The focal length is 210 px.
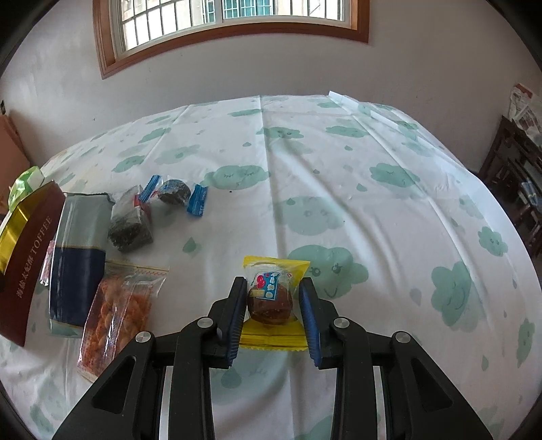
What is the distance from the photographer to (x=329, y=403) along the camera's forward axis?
0.266 ft

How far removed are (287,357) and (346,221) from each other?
11.5cm

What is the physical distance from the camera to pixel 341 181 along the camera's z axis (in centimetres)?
20.1

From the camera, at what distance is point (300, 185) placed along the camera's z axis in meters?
0.20

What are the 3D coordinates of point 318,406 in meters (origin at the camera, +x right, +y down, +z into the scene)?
(0.026, 0.096, 0.081)

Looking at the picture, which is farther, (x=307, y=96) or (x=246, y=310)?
(x=307, y=96)

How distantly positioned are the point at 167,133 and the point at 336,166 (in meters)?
0.29

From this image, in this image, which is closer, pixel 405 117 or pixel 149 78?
pixel 405 117

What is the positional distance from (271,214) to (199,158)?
0.14m

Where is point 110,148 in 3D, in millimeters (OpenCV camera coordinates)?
(-338, -171, 317)

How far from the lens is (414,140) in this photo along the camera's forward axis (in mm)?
278

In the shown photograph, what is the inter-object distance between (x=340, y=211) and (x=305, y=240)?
46mm

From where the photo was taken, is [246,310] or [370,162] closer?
[246,310]

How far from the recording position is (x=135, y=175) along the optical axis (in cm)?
22.9

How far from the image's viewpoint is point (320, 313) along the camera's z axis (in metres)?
0.08

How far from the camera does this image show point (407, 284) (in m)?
0.12

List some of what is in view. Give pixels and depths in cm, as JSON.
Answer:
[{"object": "tablecloth", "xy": [373, 203], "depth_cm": 17.9}, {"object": "yellow-wrapped cake", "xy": [271, 294], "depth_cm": 10.1}]

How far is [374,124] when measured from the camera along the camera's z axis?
31.4cm
